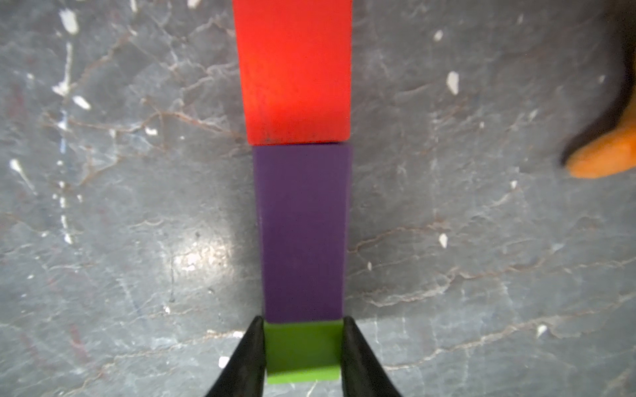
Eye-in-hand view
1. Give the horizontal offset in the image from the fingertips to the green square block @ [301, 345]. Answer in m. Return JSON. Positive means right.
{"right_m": -0.003}
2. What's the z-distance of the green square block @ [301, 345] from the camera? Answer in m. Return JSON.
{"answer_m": 0.084}
